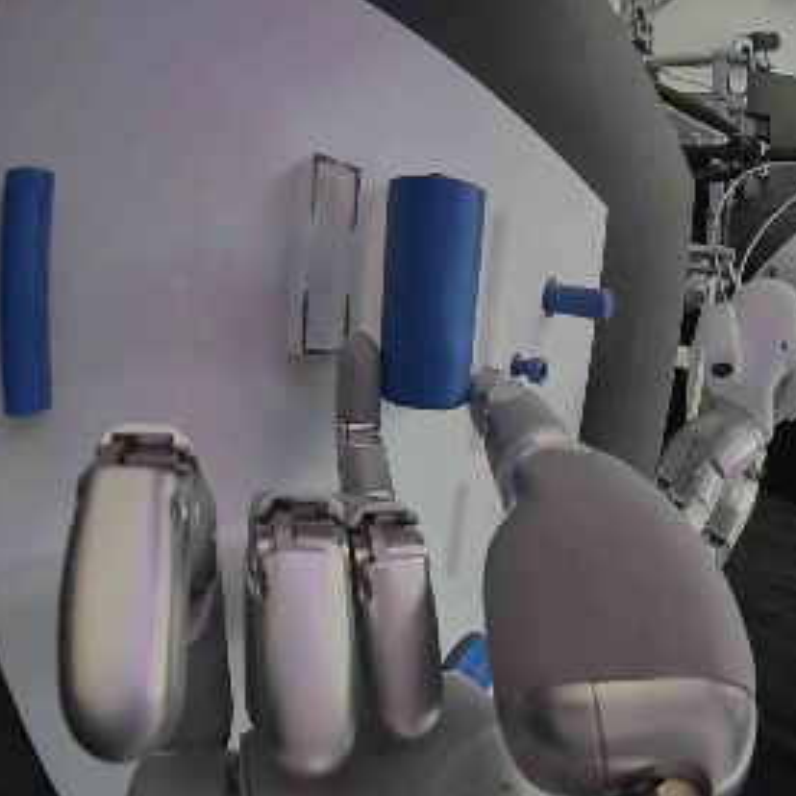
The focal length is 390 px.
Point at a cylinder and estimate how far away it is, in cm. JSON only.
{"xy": [434, 232], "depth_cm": 11.1}
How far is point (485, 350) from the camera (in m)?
0.207
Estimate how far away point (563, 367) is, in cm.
27.7
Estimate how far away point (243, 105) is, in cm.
9.8
